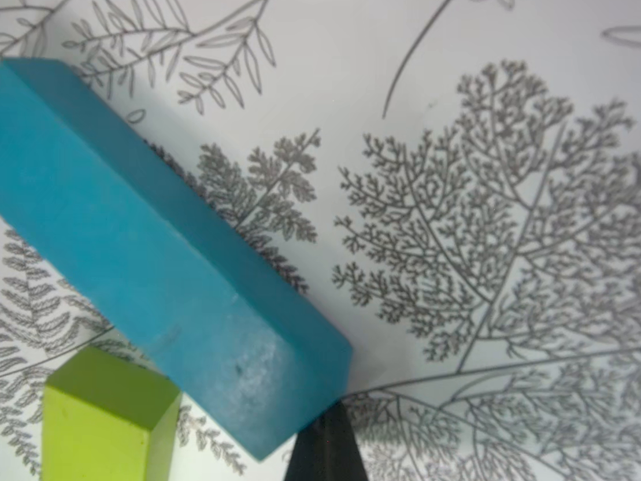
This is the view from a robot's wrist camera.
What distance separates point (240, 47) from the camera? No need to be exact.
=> About 3 inches.
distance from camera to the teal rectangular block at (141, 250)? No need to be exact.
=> 3 inches, roughly.
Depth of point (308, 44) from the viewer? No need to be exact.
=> Around 3 inches.
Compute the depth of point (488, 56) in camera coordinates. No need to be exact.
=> 3 inches from the camera.
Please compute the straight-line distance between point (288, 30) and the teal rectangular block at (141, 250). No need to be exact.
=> That's roughly 2 inches.
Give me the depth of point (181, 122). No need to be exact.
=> Estimated at 3 inches.
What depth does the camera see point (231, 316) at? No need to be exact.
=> Close to 3 inches.
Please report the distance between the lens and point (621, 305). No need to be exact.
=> I'd estimate 3 inches.
